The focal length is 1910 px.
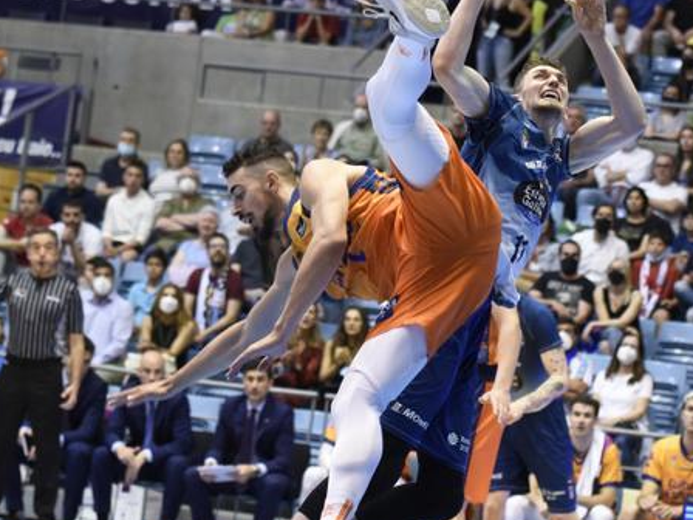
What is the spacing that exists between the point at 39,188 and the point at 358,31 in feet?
16.7

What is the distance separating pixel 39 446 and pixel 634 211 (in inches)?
217

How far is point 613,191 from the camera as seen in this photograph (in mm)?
16678

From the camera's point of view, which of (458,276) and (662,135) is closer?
(458,276)

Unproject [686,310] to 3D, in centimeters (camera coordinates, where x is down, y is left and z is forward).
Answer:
(41, -274, 1540)

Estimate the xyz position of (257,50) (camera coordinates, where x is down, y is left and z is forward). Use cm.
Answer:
(-225, 96, 2049)

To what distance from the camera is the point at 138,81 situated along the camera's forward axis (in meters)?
20.9

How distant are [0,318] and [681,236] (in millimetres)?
5729

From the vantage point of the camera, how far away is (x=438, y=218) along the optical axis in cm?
595

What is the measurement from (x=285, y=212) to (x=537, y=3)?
541 inches

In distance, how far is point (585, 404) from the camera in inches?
506

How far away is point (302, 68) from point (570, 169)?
13365 mm

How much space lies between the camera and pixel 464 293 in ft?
19.8

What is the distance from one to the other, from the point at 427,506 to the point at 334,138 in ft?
37.3

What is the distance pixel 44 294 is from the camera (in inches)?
497

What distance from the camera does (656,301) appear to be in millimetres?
15182

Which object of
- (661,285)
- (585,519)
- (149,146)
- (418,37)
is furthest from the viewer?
(149,146)

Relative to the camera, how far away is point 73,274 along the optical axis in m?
16.0

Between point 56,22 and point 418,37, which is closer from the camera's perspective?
point 418,37

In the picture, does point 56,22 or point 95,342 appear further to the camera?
point 56,22

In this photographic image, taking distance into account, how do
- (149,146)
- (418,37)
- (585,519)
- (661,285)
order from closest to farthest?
(418,37), (585,519), (661,285), (149,146)

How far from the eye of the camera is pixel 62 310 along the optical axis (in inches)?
499

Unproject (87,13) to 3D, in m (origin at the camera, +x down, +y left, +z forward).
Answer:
(-2.84, 2.98, 21.92)
